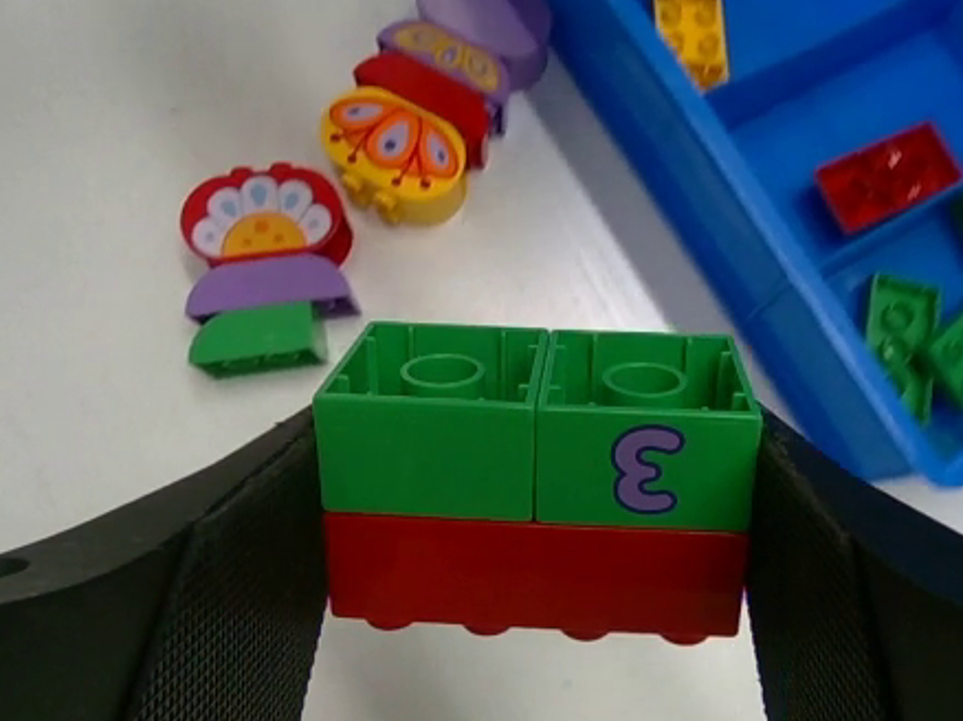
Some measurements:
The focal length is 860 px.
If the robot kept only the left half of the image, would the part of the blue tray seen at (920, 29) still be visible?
no

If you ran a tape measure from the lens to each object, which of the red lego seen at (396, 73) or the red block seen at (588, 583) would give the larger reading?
the red lego

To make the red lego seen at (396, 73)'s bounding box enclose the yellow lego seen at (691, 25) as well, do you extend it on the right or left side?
right

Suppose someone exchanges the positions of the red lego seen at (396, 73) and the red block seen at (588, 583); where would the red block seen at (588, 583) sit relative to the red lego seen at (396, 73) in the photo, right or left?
left

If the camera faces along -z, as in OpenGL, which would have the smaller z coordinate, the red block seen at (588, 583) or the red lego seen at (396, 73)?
the red lego

